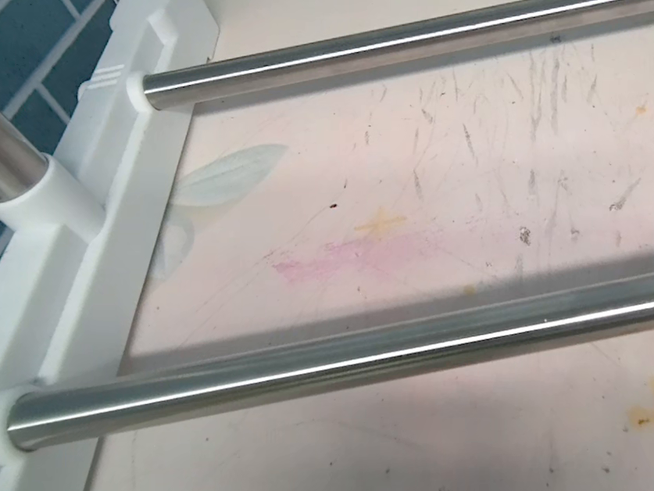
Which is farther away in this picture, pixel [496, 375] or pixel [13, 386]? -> pixel [13, 386]
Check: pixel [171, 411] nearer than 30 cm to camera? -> Yes
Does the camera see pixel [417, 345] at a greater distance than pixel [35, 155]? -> No
